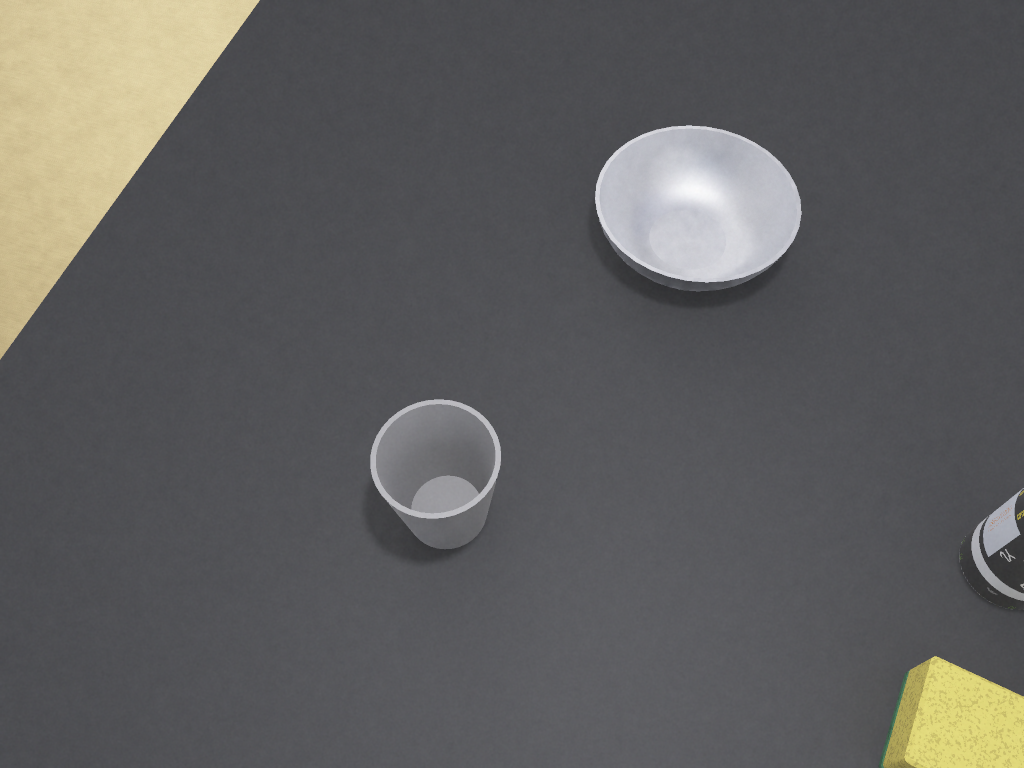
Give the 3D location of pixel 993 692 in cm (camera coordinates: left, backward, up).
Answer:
(-24.9, -45.4, -15.9)

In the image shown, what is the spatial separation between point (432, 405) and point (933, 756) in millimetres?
315

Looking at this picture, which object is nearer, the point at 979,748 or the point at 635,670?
the point at 979,748

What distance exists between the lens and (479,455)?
0.521 metres

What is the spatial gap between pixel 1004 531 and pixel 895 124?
37.5 centimetres

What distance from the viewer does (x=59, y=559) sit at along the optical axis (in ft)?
1.769

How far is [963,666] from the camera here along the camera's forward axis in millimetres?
500

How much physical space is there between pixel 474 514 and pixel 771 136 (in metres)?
0.417

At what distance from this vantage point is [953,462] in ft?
1.845

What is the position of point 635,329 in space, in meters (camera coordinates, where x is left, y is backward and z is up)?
(-0.087, -0.616, 0.038)

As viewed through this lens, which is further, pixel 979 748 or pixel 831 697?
pixel 831 697

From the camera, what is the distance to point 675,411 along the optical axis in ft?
1.915

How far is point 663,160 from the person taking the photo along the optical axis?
0.660 metres

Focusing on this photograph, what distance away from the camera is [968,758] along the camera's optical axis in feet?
1.439

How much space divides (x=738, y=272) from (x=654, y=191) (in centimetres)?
9.4

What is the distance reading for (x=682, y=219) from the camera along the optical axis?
659 mm

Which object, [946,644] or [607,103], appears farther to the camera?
[607,103]
